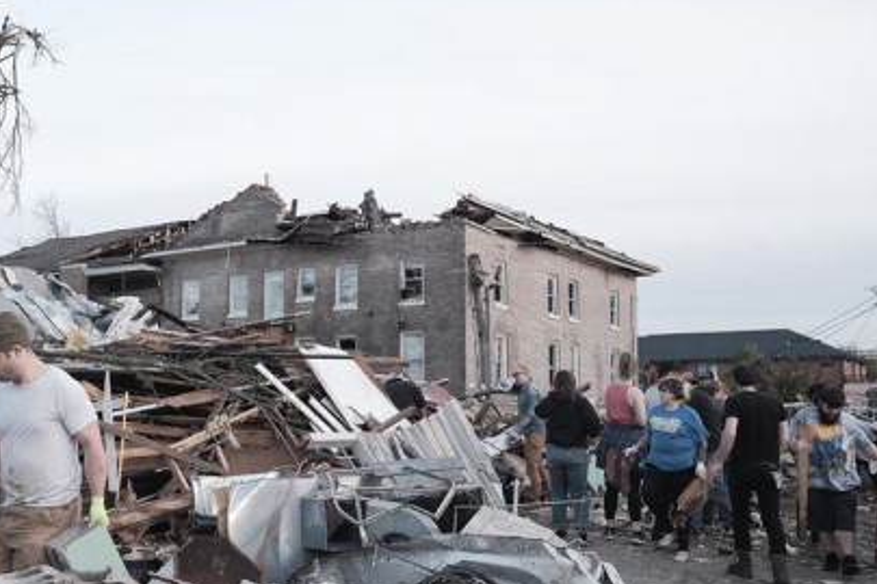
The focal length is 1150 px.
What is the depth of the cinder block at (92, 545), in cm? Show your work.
Edge pixels: (48, 551), (122, 558)
True size: about 36.1 cm
Apparent size = sqrt((122 - 48)^2 + (558 - 551)^2) = 74 px
Depth = focal length * true size / apparent size = 1150 * 36.1 / 74 = 561.0 cm
